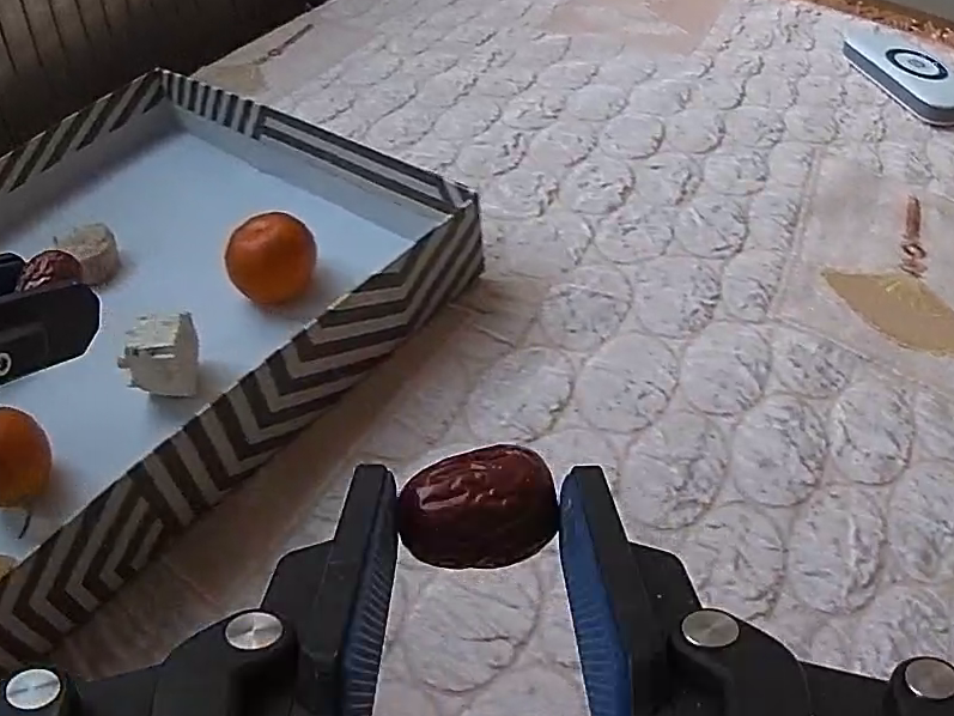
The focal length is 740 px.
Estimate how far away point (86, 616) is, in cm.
17.9
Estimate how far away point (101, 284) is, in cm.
28.7
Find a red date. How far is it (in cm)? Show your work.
Position in the image: (488, 503)
Edge pixels: (465, 453), (488, 568)
Span in the image = √((488 − 465)² + (568 − 453)²) = 117 px
True span ≈ 2.0 cm
Distance from the camera = focal length × true span ÷ span in the image = 740 × 2.0 ÷ 117 = 12.6 cm
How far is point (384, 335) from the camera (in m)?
0.241
